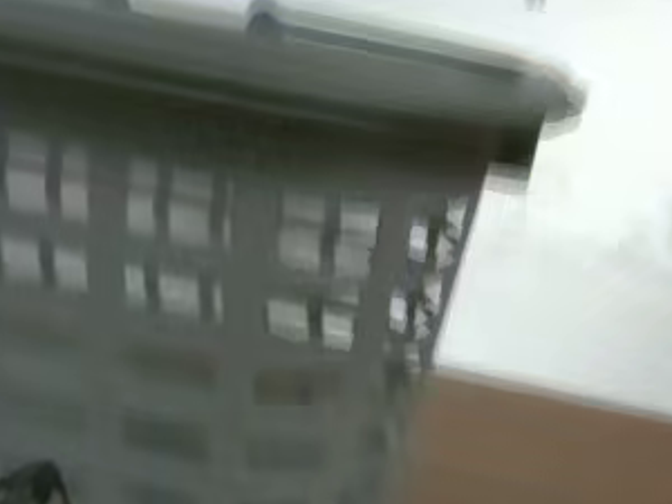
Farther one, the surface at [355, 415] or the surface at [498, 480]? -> That's the surface at [498, 480].
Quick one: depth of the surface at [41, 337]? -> Maybe 204 mm.
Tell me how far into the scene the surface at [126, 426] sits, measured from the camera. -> Depth: 210 mm.
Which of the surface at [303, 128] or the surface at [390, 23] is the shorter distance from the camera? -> It looks like the surface at [303, 128] is nearer.
